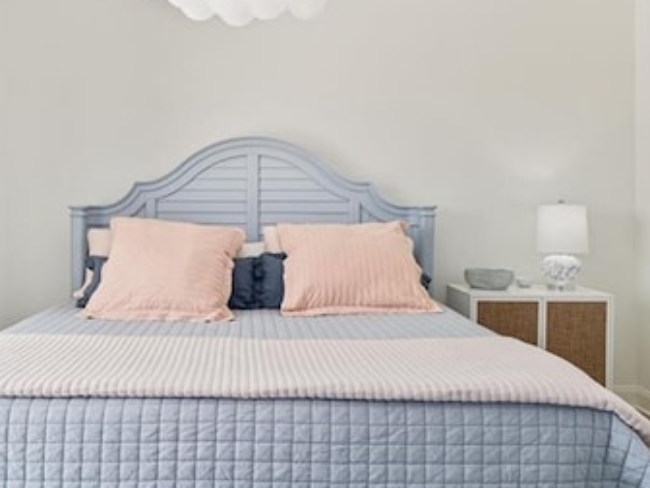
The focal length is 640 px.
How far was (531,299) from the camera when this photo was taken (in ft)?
11.2

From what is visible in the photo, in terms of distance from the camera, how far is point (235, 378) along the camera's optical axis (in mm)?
1701

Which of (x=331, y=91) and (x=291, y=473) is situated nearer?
(x=291, y=473)

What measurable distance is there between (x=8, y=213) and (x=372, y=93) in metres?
2.20

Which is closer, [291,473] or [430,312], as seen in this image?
[291,473]

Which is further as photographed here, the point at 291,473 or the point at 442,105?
the point at 442,105

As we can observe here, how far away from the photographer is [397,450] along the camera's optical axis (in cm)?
166

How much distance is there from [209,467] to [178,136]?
7.75 ft

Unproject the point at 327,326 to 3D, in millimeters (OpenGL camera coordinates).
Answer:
(3, -324, -2589)

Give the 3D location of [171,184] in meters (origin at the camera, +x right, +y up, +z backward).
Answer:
(-0.86, 0.33, -3.48)

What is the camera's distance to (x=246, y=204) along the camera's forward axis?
3504 mm

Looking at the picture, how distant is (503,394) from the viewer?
169 cm

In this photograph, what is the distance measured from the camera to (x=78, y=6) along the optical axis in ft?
11.5

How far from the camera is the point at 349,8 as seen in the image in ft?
12.0

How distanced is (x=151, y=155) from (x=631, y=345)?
9.78ft

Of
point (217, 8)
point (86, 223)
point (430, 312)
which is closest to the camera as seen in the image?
point (217, 8)

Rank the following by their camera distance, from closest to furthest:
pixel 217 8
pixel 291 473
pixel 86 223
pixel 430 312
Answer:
pixel 291 473 < pixel 217 8 < pixel 430 312 < pixel 86 223

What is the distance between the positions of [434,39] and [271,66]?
3.11ft

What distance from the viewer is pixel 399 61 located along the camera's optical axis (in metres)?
3.70

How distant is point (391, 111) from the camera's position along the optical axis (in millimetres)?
3712

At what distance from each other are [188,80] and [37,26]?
0.92 meters

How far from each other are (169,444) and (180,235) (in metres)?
1.52

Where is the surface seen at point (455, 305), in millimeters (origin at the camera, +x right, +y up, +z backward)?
(693, -325, -3594)
